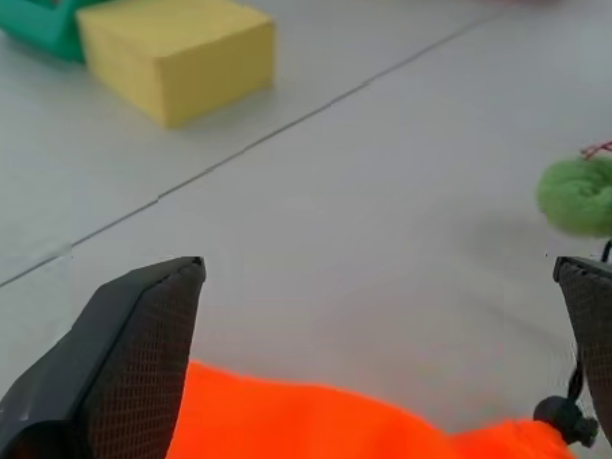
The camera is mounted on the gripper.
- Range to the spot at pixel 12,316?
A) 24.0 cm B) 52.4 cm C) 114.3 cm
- A
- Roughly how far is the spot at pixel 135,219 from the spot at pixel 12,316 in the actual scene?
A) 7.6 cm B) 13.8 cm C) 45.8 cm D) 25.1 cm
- A
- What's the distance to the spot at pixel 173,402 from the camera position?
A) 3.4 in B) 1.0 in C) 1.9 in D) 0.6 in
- A
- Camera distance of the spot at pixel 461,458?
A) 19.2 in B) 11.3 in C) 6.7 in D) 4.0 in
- C
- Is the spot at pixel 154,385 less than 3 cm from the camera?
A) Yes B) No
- B
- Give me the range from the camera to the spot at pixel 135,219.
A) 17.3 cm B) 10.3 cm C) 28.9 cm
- C
